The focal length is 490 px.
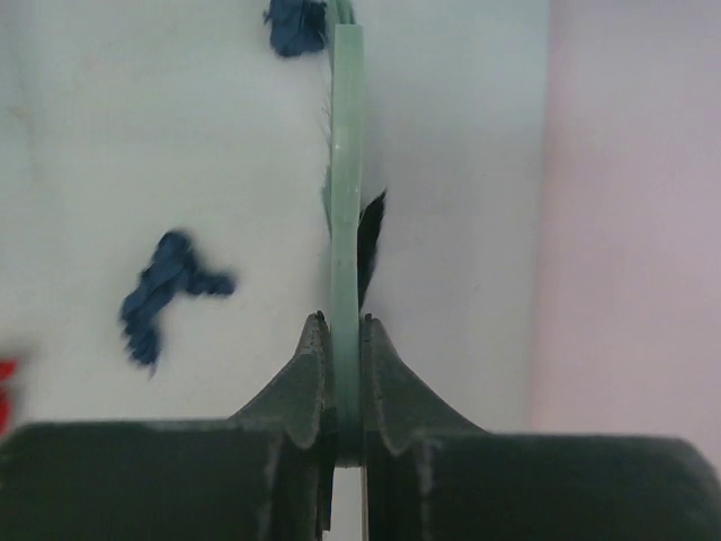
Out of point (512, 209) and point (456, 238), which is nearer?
point (456, 238)

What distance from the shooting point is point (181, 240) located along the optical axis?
0.254 m

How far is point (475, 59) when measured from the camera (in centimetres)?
36.6

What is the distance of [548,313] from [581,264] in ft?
0.193

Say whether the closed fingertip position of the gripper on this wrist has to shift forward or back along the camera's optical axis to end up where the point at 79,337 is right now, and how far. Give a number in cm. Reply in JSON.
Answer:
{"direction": "forward", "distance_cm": 8.2}

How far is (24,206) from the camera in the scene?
209mm

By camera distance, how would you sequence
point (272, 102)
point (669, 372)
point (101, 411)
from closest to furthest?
1. point (101, 411)
2. point (272, 102)
3. point (669, 372)

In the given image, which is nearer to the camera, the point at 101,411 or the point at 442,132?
the point at 101,411

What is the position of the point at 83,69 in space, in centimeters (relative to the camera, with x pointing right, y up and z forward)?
(-12.4, 9.0, 21.4)

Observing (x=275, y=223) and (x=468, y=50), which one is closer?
(x=275, y=223)

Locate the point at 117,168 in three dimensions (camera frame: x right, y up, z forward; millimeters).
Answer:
(-116, 49, 230)

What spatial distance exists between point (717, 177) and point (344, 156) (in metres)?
0.310

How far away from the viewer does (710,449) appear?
0.367 meters

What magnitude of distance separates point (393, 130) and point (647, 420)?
315 millimetres

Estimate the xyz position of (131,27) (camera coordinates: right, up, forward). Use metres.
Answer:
(-0.107, 0.113, 0.223)

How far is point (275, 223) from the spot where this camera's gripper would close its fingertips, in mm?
152

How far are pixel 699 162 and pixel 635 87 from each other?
0.074m

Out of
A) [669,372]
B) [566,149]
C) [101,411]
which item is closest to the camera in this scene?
[101,411]

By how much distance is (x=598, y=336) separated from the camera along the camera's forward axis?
42.2 centimetres

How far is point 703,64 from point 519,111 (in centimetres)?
12.7

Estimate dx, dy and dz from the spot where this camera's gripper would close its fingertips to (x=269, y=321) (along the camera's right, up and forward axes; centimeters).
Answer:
(-5.2, -1.4, 14.6)

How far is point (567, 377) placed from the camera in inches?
17.79

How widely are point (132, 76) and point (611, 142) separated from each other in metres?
0.348

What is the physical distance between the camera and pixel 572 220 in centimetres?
42.4

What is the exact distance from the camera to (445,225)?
376mm

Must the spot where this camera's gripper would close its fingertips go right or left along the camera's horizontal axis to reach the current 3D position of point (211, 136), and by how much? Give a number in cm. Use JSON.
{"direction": "left", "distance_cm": 7.6}

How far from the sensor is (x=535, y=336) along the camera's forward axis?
47.3 cm
